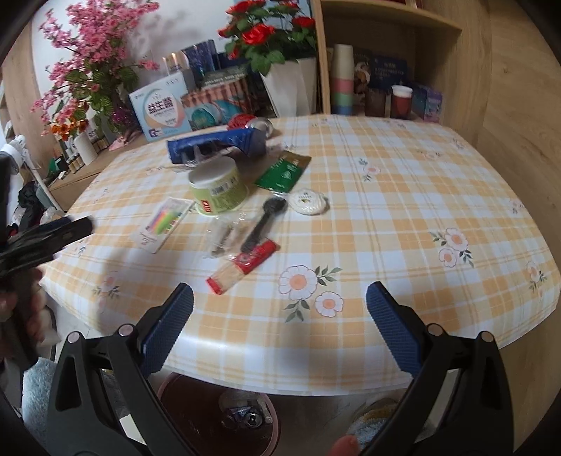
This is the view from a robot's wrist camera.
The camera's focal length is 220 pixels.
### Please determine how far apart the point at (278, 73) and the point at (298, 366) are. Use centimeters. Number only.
61.0

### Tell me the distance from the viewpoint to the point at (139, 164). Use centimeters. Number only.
50.4

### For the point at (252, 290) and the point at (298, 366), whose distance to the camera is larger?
point at (252, 290)

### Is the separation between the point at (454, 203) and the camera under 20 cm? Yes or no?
No

